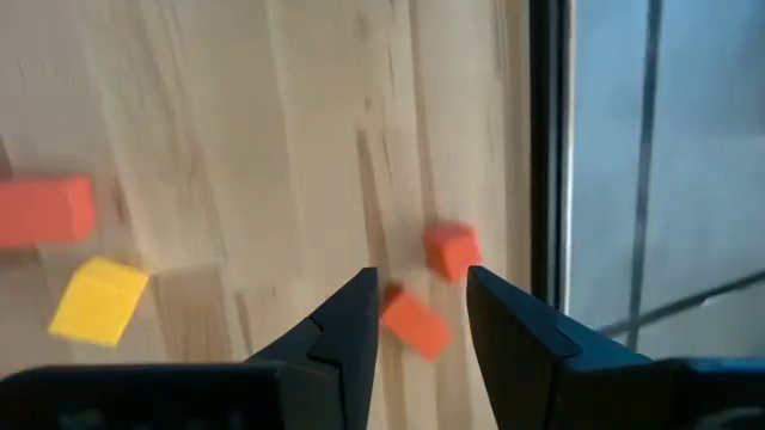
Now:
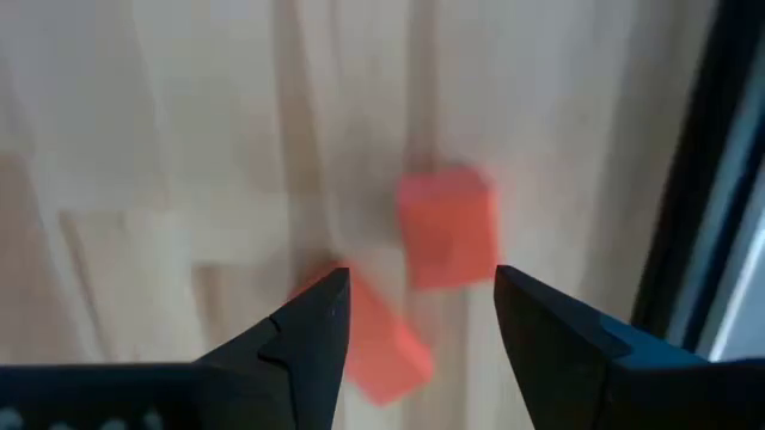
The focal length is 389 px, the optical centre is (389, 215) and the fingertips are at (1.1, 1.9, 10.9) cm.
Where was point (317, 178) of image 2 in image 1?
[383, 240]
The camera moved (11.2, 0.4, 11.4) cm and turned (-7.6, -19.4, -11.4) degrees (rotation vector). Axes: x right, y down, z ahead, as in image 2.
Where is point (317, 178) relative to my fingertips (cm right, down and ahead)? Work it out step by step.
Same point in image 1: (383, 240)
Lens distortion: small
Without the rotation = (383, 240) rotated by (7.6, 19.4, 11.4) degrees = (519, 200)
Parallax in x = 519 - 317 = 202 px
Pixels from centre = 519 - 389 = 130 px
Depth = (focal length × move right - pixels from centre × move ahead) / parallax = (389 × 11.2 - 130 × 11.4) / 202 = (4356.8 - 1482) / 202 = 2874.8 / 202 = 14.2 cm
Right of the camera = (x - centre x) × depth / focal length = (317 - 389) × 14.2 / 389 = -2.6 cm
Down from the camera = (y - centre y) × depth / focal length = (178 - 215) × 14.2 / 389 = -1.4 cm
Offset = (right, down, depth) - fingertips = (-2.6, -1.4, 14.2) - (1.1, 1.9, 10.9) = (-3.7, -3.3, 3.3) cm
Would closing now pinch that exact spot? no
